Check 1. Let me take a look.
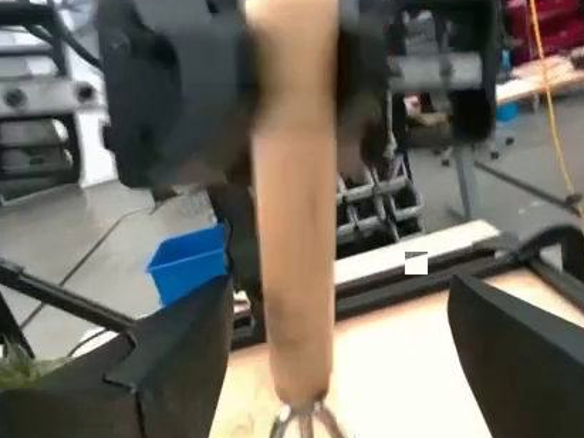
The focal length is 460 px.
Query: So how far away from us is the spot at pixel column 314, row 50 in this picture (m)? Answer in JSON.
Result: {"answer_m": 0.083}
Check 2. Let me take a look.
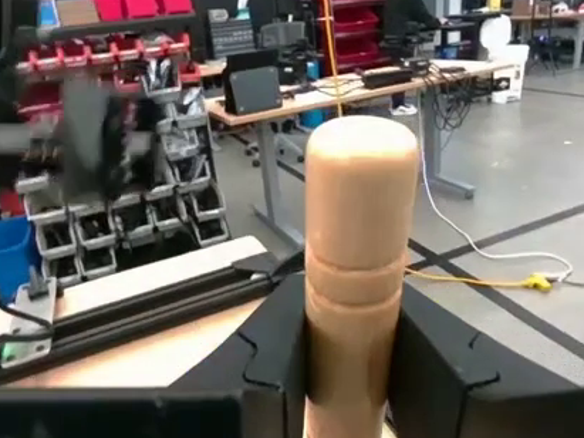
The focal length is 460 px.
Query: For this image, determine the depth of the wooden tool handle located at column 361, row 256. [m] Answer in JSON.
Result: {"answer_m": 0.075}
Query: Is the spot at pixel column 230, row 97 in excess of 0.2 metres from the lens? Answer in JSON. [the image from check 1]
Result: {"answer": false}
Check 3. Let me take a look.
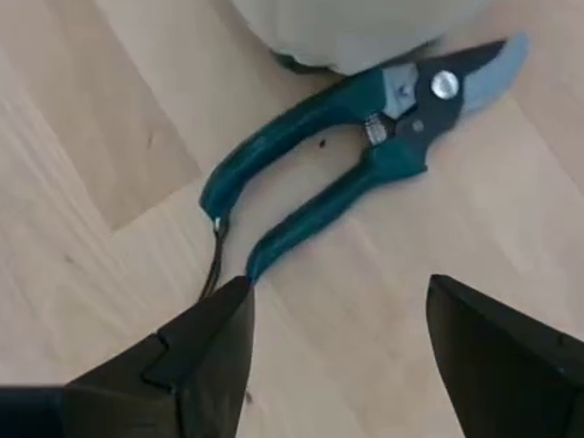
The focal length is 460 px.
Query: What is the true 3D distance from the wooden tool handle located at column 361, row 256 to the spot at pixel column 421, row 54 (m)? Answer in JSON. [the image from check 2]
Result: {"answer_m": 3.540}
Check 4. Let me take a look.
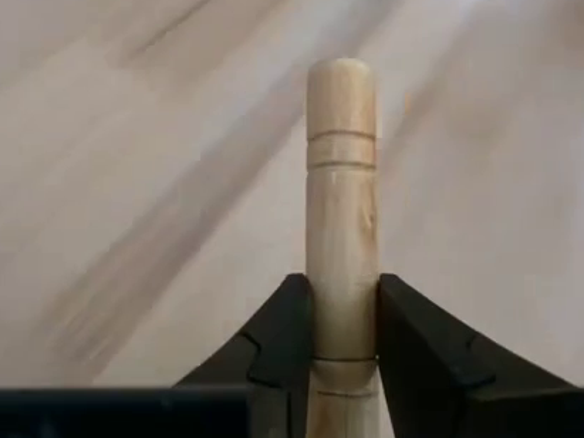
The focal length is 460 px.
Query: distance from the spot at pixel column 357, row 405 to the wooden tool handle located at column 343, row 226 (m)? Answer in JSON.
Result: {"answer_m": 0.039}
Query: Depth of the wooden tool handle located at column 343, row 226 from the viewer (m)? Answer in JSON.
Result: {"answer_m": 0.104}
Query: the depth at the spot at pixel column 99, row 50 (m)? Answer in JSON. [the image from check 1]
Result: {"answer_m": 0.129}
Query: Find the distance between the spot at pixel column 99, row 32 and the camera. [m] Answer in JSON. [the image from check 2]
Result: {"answer_m": 1.892}
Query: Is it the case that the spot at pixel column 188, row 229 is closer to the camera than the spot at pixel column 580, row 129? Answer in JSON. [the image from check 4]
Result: {"answer": true}
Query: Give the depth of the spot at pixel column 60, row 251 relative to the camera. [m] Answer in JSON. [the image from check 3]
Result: {"answer_m": 0.204}
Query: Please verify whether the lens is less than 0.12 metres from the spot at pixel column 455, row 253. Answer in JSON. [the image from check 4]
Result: {"answer": false}
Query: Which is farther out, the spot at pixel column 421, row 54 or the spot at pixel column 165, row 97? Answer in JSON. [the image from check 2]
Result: {"answer": "spot at pixel column 421, row 54"}
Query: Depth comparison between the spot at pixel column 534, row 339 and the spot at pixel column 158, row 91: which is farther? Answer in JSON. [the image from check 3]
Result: {"answer": "spot at pixel column 158, row 91"}
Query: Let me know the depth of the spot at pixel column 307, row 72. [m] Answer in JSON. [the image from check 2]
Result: {"answer_m": 2.826}
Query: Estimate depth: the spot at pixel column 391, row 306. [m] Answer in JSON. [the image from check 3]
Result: {"answer_m": 0.200}
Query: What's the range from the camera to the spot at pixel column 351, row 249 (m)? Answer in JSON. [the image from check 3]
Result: {"answer_m": 0.204}
